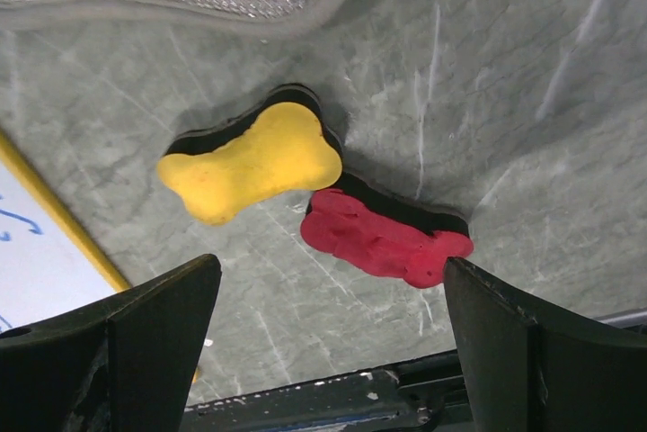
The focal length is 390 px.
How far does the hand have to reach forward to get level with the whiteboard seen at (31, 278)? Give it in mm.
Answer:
37 mm.
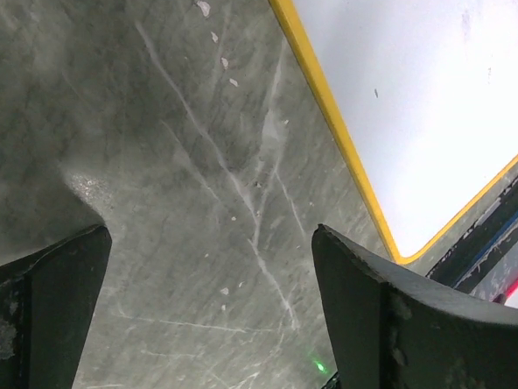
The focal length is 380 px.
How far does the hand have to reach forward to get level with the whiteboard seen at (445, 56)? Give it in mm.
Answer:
101 mm.
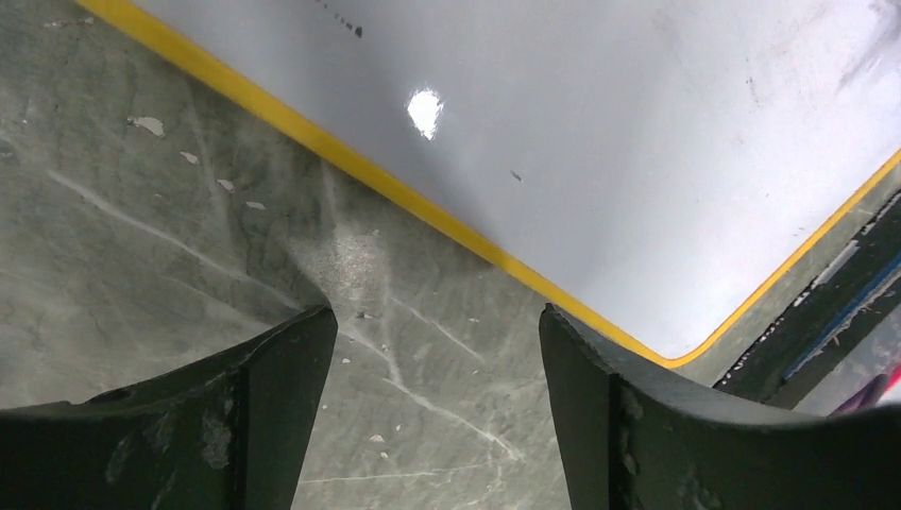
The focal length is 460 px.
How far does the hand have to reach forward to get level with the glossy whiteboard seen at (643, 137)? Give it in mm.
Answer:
54 mm.
